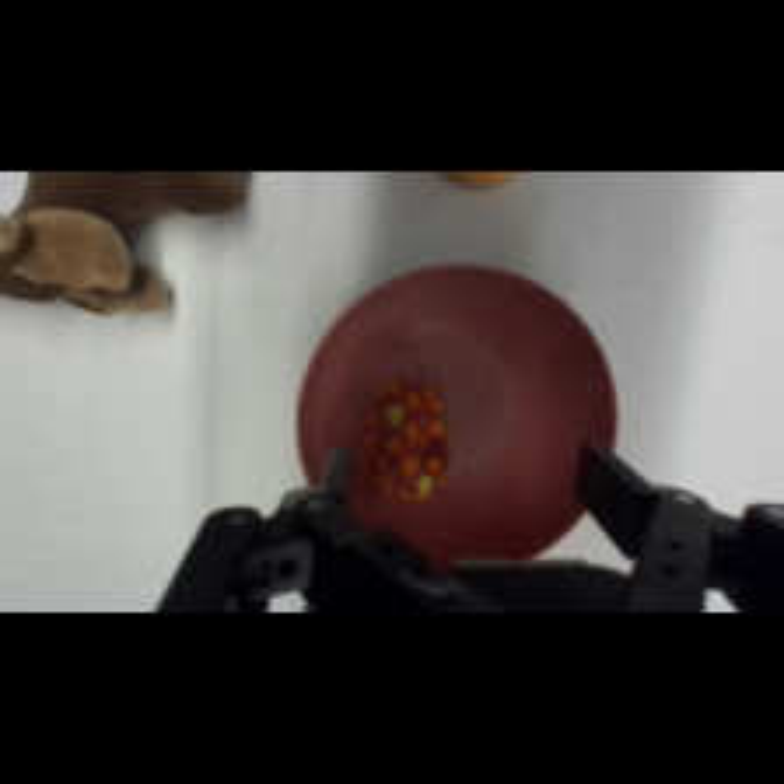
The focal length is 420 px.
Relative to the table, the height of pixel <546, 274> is 0.0 cm.
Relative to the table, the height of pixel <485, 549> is 3.9 cm.
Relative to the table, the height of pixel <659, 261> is 0.0 cm.
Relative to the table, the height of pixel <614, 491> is 16.6 cm.
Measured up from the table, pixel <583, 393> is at 4.5 cm.
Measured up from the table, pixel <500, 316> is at 2.9 cm.
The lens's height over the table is 28.8 cm.
